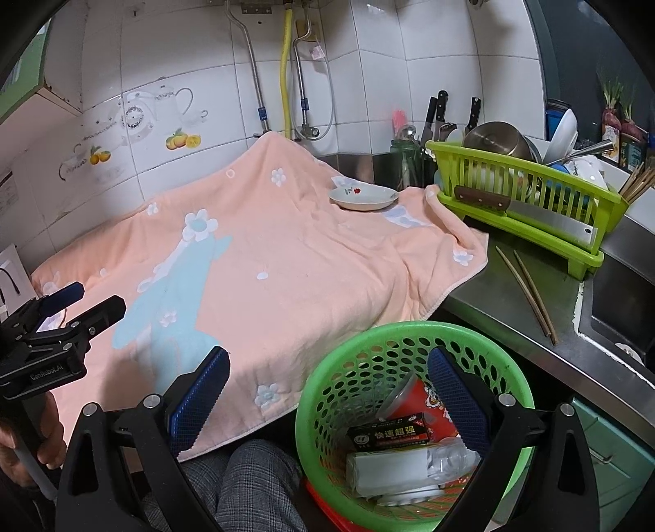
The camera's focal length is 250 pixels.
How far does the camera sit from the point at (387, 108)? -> Roughly 656 millimeters
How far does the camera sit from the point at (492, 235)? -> Roughly 447 millimeters
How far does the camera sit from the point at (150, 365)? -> Roughly 260 millimeters
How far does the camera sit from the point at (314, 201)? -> Roughly 636 millimeters
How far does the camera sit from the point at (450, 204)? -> Roughly 468 millimeters
